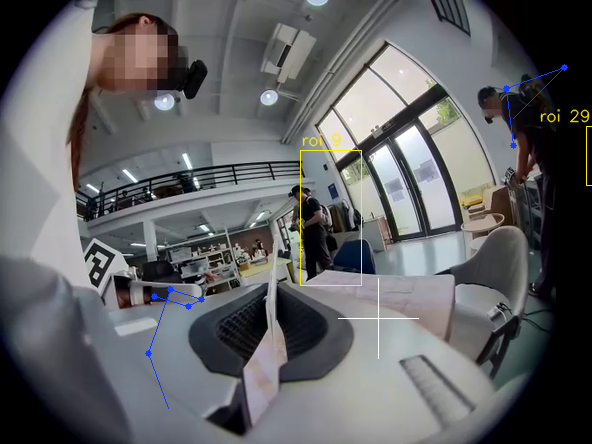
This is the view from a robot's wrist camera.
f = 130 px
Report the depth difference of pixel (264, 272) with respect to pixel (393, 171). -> -1.47 m.
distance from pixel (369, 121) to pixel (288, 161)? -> 2.98 m.
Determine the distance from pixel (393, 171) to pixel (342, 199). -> 1.58 m.
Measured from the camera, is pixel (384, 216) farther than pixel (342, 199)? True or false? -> False.
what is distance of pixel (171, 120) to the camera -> 3.34 m.
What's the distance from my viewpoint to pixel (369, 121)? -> 2.51 m.
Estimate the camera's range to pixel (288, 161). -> 4.73 m.
